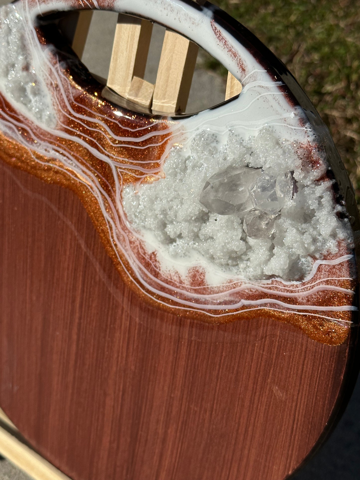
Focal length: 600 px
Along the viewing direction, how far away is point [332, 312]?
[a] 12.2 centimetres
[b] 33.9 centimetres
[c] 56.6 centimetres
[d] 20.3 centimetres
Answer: [b] 33.9 centimetres
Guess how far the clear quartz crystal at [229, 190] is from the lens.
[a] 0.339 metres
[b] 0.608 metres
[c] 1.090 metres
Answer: [a] 0.339 metres
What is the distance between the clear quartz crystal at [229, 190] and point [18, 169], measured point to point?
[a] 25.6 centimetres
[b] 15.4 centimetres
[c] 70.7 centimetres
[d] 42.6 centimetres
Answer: [b] 15.4 centimetres
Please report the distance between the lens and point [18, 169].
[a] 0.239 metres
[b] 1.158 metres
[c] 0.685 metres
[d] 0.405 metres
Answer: [d] 0.405 metres
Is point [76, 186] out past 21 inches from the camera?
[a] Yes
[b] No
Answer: [b] No
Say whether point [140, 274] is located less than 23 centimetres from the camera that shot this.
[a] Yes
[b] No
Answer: [b] No
